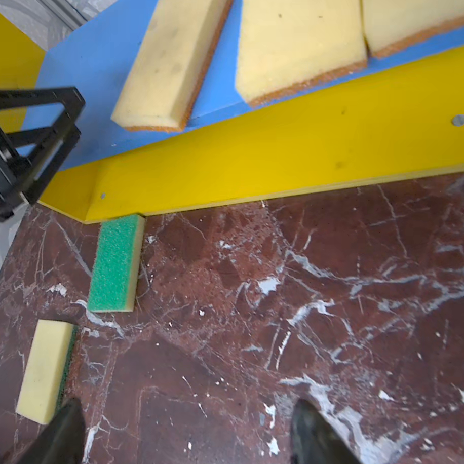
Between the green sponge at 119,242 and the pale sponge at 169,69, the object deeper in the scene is the green sponge.
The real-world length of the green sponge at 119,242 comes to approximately 11.6 centimetres.
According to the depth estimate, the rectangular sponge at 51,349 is 46.0 centimetres from the camera.
